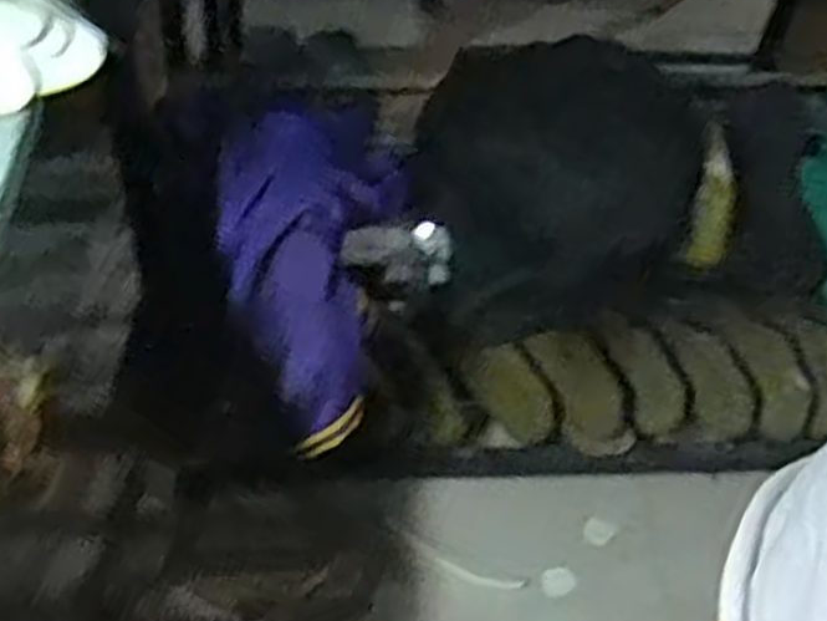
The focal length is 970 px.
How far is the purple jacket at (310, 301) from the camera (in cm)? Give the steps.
Edge pixels: (310, 99), (310, 457)
Real span: about 30.7 cm
Apparent span = 457 - 99 = 358 px
Distance from the camera = focal length * real span / apparent span = 970 * 30.7 / 358 = 83.2 cm
